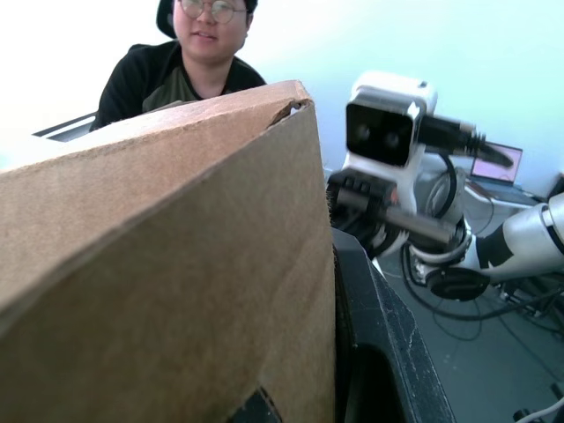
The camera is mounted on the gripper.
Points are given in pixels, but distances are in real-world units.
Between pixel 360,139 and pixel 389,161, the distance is 0.022m.
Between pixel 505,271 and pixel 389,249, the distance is 0.215m.
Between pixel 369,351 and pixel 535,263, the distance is 0.374m.
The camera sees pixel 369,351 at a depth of 0.059m.
